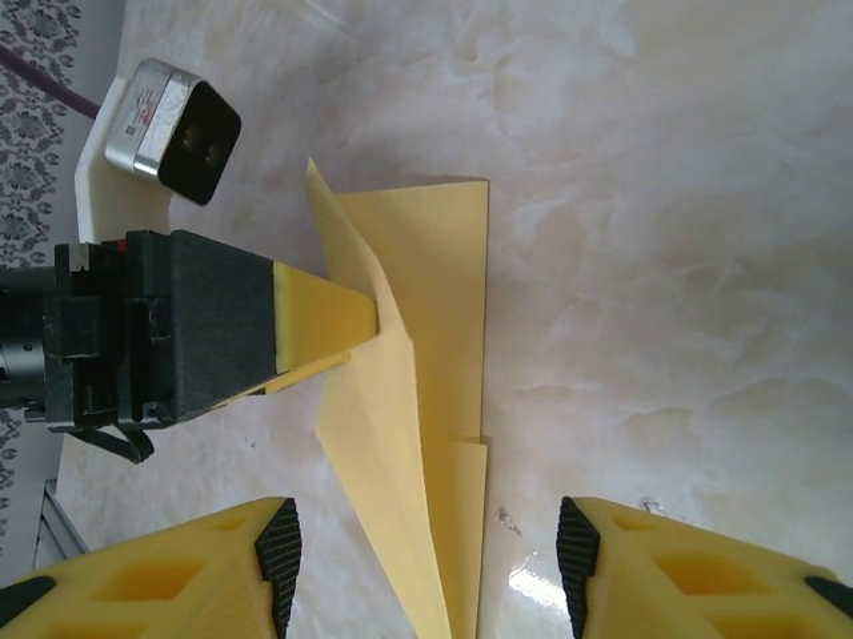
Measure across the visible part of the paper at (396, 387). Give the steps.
Real size: about 17.2 cm
Opposite edges: (395, 589), (397, 190)
Size in the image = sqrt((397 - 395)^2 + (589 - 190)^2) = 399 px
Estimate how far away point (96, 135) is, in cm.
18.8
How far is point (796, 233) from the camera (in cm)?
13.2
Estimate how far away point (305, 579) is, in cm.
25.9
